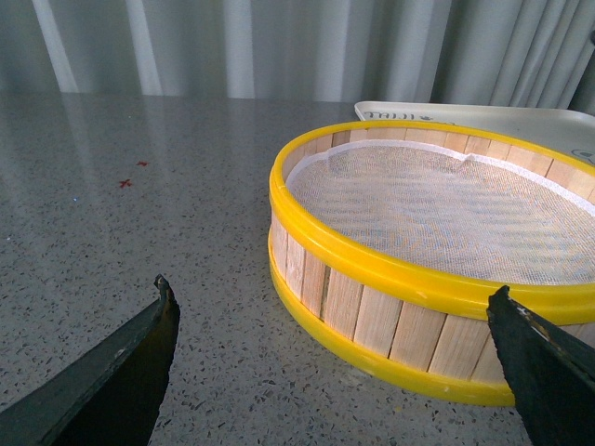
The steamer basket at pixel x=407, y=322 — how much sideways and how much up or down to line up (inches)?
Right: 1.5 inches and down: 1.8 inches.
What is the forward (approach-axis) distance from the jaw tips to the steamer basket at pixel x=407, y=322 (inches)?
1.6 inches.
